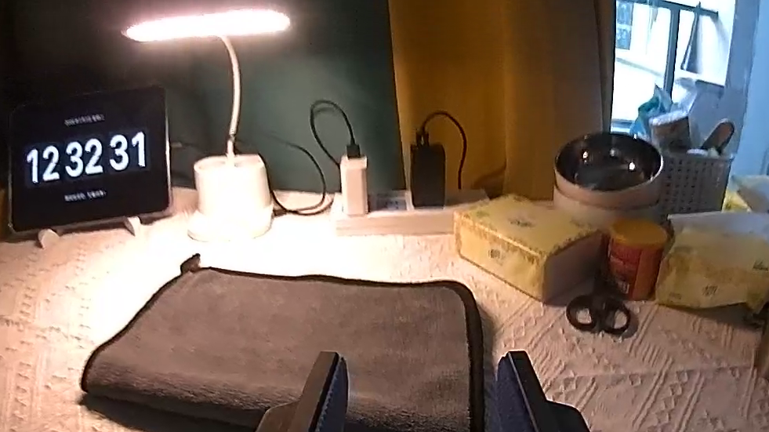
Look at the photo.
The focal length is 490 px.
If one arm comes in from the left edge of the photo and another from the right, which arm is farther from the white desk lamp, right or left? Answer: right
If the white desk lamp had been mistakenly moved to exactly where the power strip is, which way would it need to go back in the image, right or left? Answer: left
Was the camera aimed too far left to have the yellow tissue box located at 530,245 centred? Answer: yes
Which side edge of the image, left or right, would the yellow tissue box located at 530,245 reach first if pushed sideways along the shortest route out? Answer: right
